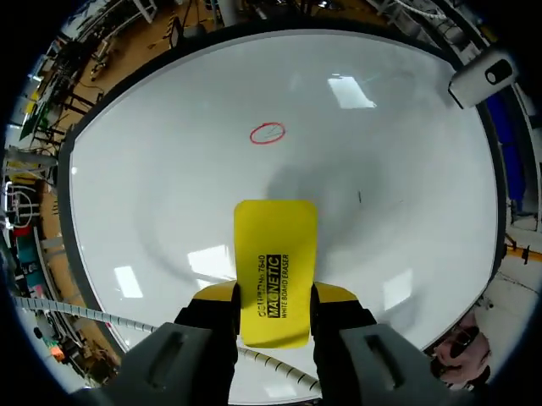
Operator: Next, the distance between point (x=180, y=142) and the yellow eraser located at (x=273, y=271). Use inches. Tell me briefly.
Robot: Approximately 6.1 in.
Operator: Calculate the distance from point (x=225, y=275) to point (x=272, y=236). Use inches. Tell me briefly.
Robot: approx 3.9 in
Operator: Which is farther from the spot the photo was taken from, point (x=180, y=142) or point (x=272, y=236)? Answer in a sentence.
Robot: That would be point (x=180, y=142).
Operator: Please estimate how far point (x=246, y=309) lies from point (x=262, y=85). Use inches. Answer in a sentence.
Robot: I'd say 7.9 in.
Operator: Of the yellow eraser located at (x=273, y=271) and point (x=201, y=84), is the latter farther from the camera? Answer yes or no.
Robot: yes
Operator: what depth is point (x=246, y=309) at
Use inches. Tell me briefly.
Robot: Roughly 3.6 in from the viewpoint.
Operator: What is the depth value of point (x=326, y=62) (inches)? Answer in a sentence.
Robot: That's 6.0 in.
Operator: Depth of point (x=225, y=275) from the viewer (inches)? Tell me briefly.
Robot: Approximately 6.4 in.
